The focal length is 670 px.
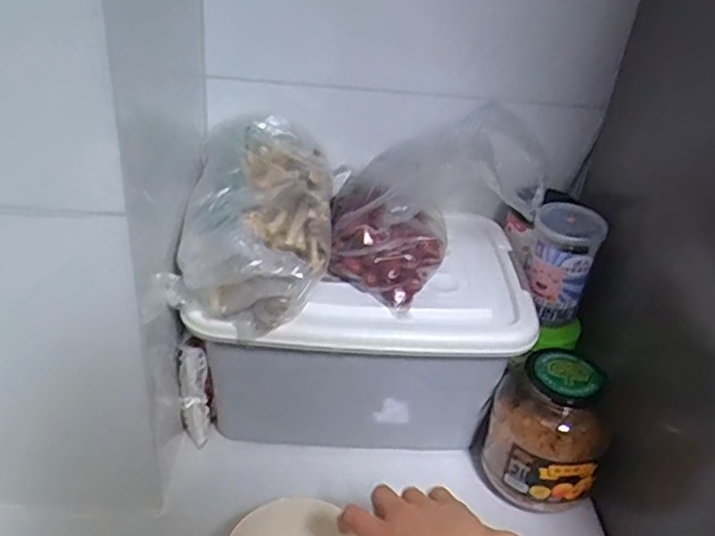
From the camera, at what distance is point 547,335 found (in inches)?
31.24

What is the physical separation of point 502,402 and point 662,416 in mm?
175

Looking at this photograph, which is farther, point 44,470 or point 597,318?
point 597,318

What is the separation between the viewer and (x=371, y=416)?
90.0cm

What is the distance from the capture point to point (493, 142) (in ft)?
2.343

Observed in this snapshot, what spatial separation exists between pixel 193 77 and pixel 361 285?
0.323m

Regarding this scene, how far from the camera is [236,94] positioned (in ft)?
2.969

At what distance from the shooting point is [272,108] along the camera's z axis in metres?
0.906

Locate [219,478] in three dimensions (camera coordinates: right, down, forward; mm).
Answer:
(-165, 251, 799)

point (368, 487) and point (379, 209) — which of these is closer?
point (379, 209)

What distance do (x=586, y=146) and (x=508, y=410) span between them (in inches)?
13.77

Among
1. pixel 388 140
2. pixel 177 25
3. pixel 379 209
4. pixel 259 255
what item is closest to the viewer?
pixel 259 255

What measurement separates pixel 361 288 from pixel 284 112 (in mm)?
312

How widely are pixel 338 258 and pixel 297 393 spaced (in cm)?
26.5

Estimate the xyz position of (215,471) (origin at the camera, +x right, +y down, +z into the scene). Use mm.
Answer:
(-169, 243, 798)

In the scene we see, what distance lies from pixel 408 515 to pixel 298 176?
1.234 feet

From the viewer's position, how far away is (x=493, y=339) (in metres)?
0.679

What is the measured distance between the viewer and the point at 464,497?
0.790 m

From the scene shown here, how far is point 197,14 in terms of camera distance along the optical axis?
0.754 m

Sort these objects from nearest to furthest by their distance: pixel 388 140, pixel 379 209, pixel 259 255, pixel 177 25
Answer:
pixel 259 255
pixel 379 209
pixel 177 25
pixel 388 140

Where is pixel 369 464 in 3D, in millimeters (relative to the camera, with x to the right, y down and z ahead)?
(14, 236, 802)

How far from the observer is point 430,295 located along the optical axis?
0.735 meters
